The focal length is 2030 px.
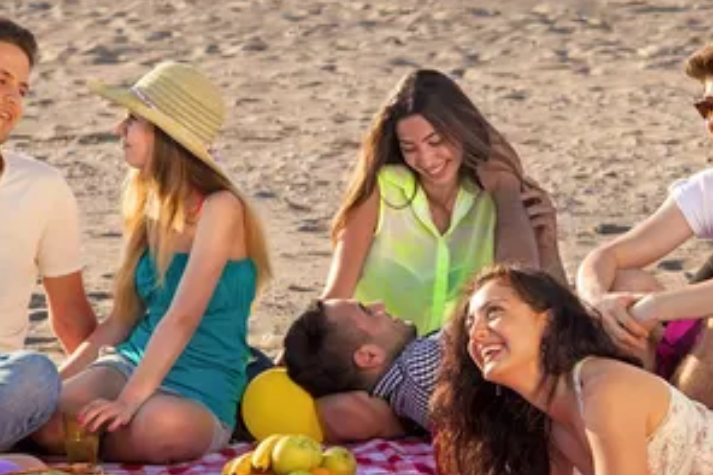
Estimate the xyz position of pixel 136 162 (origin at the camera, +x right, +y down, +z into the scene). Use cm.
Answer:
(-68, -23, 623)

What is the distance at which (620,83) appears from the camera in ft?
42.7

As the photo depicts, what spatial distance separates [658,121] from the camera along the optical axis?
12.0m

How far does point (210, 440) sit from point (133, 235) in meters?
0.69

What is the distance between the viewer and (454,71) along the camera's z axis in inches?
535

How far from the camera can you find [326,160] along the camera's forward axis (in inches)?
453

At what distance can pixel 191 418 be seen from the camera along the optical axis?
6.09 m

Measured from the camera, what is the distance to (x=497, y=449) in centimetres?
528

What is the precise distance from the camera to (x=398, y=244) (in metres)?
6.77

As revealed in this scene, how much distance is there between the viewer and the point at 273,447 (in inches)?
222

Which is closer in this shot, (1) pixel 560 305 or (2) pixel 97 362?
(1) pixel 560 305

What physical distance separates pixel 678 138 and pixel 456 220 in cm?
517

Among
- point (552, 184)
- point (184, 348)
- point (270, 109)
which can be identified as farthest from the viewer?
point (270, 109)

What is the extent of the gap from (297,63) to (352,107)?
4.29ft

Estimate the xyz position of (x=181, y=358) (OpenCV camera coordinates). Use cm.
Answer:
(-54, 37, 624)

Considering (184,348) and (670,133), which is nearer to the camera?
(184,348)

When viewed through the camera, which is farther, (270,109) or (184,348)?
(270,109)

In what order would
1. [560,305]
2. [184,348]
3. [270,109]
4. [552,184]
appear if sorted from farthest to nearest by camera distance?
[270,109] > [552,184] > [184,348] > [560,305]

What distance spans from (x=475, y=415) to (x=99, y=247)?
4.65 m

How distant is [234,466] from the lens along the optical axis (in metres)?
5.68

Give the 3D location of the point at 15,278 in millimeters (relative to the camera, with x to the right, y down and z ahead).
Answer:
(-1072, 129, 6391)

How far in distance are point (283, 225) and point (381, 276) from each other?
338 cm

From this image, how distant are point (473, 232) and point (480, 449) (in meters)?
1.51
